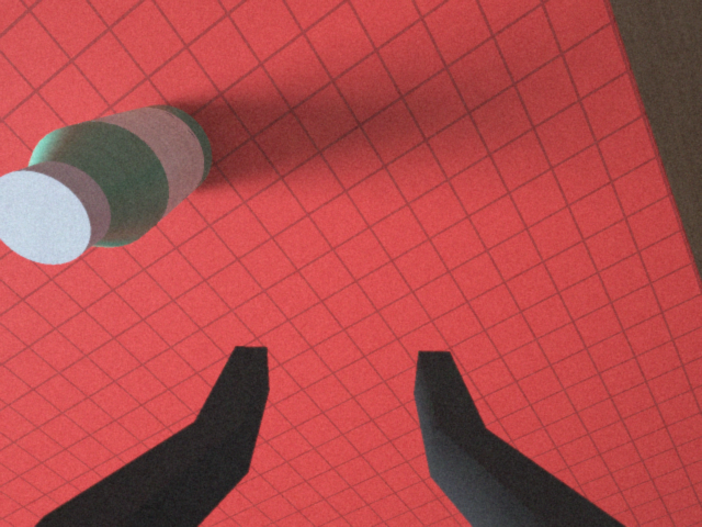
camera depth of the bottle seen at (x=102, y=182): 14.4 centimetres
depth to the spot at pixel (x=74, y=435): 31.4 centimetres
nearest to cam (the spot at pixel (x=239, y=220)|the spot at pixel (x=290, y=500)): The spot at pixel (x=239, y=220)
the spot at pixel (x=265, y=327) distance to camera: 27.8 centimetres
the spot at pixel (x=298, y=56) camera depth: 21.2 centimetres
